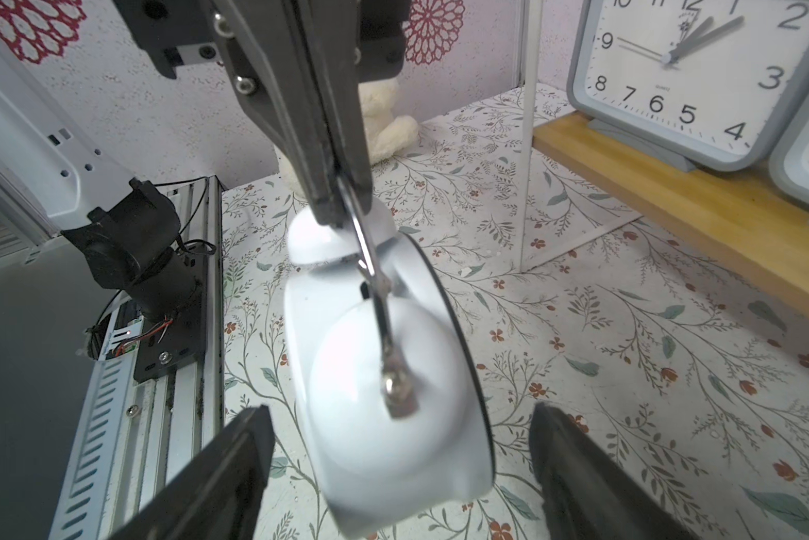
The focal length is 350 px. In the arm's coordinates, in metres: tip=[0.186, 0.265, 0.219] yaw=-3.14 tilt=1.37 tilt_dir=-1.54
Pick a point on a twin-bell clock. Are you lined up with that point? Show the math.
Twin-bell clock: at (380, 389)
Where the gripper would land, going straight down: (402, 429)
Error right in the image: about -0.001 m
Error up in the image: about -0.003 m
Image right, in the arm's axes = (cos(yaw), sin(yaw)) = (cos(-3.14), sin(-3.14)) = (-1.000, -0.002)
Image up, in the arm's axes = (-sin(yaw), cos(yaw)) = (0.002, -1.000)
Move = error right * image right + error up * image up = -0.001 * (-1.000, -0.002) + (-0.003) * (0.002, -1.000) = (0.001, 0.003) m
New position = tip + move = (0.186, 0.265) + (0.001, 0.003) = (0.187, 0.268) m
Length of the move = sqrt(0.001^2 + 0.003^2) = 0.003 m
Lined up (within 0.02 m)? 0.003 < 0.02, so yes
